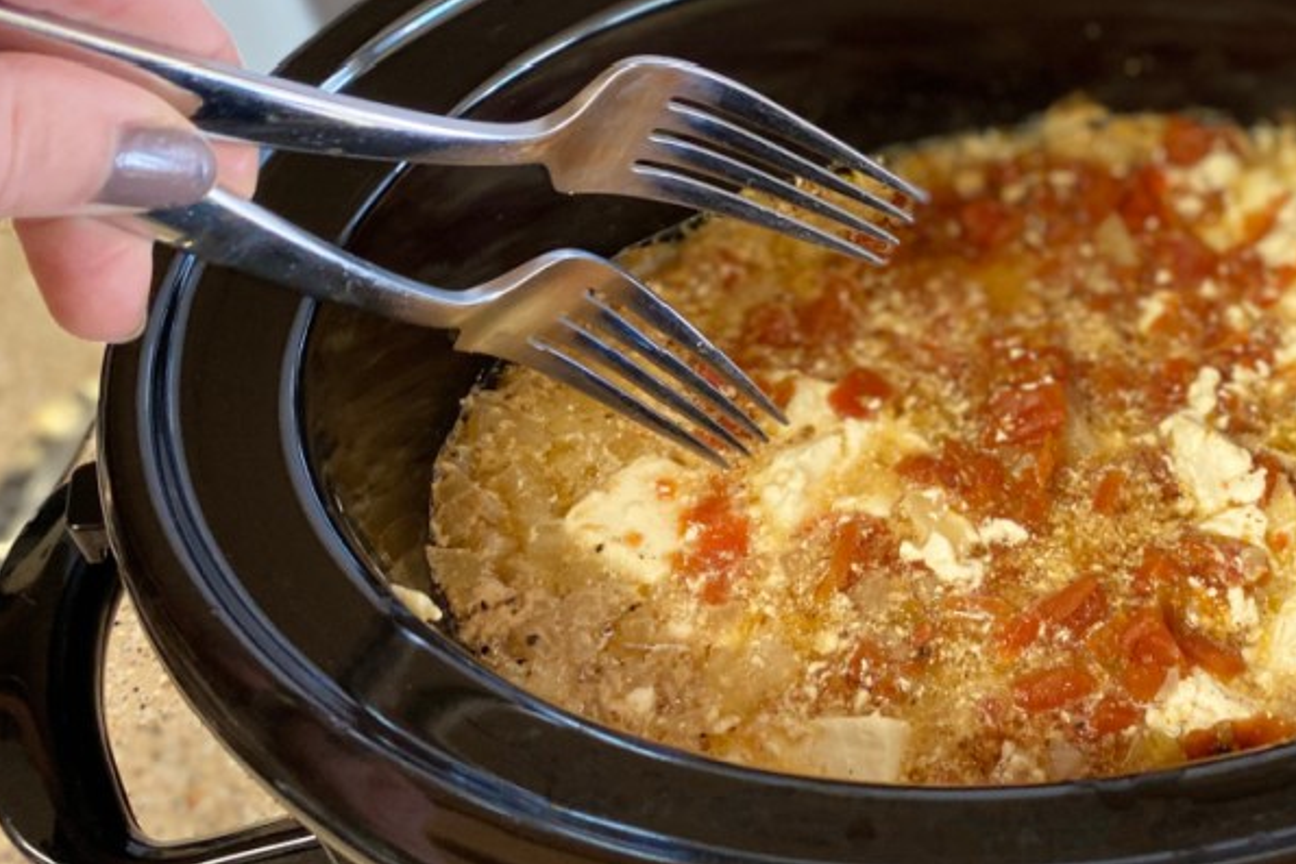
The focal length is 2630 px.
- Camera distance of the fork handle seen at (297,260) in centimeters?
- Maybe 47 centimetres.
- Is it more than 20 centimetres from the camera to the black rim of slow cooker? True or false?
- true
- Please estimate how far the black rim of slow cooker seen at (1146,838) lies from the fork handle seen at (297,260). [centimeters]
- My estimate is 18 centimetres.
- Report the depth value at the cooked food in pot. [centimeters]
- I'd estimate 57 centimetres.
- What is the distance between the camera and the slow cooker side handle seen at (75,741) in centimeters?
- I'd estimate 49 centimetres.
- Along the viewing direction, how far away is the spot at (996,255) in centimeters?
- Close to 63 centimetres.
- How far does the camera sit from the spot at (1077,636) in centimeters?
- 53 centimetres.
